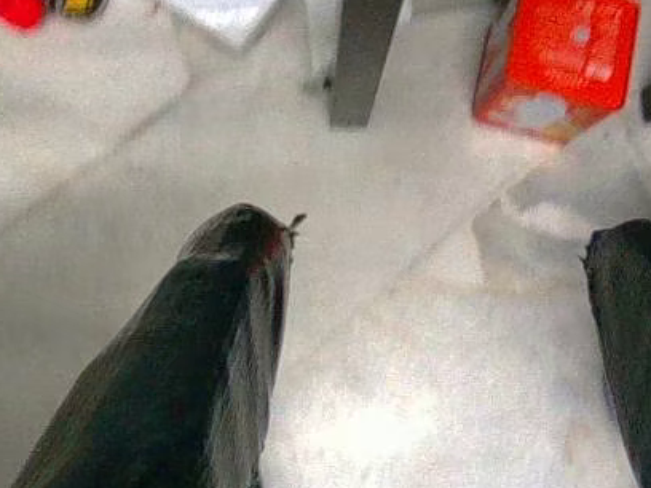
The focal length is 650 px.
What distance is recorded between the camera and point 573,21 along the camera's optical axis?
1.822 ft

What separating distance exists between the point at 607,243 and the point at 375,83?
435 mm

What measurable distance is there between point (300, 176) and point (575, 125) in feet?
0.904

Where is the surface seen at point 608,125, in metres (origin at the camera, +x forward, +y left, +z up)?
(0.678, -0.307, 0.129)

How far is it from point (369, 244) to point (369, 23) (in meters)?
0.300

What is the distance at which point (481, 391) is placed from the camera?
653 mm

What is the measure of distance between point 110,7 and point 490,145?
0.407m

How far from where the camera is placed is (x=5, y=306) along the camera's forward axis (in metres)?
0.645

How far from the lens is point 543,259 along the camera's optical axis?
66.8cm

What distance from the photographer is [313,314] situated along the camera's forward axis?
65.4cm

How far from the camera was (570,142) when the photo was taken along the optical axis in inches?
26.58

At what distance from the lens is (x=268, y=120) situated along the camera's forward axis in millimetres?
661

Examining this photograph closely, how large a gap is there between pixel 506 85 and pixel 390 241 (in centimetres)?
19.5

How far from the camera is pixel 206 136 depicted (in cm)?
65.9

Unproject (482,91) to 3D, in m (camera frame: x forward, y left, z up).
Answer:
(0.631, -0.156, 0.151)

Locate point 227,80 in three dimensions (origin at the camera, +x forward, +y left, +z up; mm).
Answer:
(661, 98, 164)

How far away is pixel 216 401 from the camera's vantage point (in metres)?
0.065

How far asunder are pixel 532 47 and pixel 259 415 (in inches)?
21.32
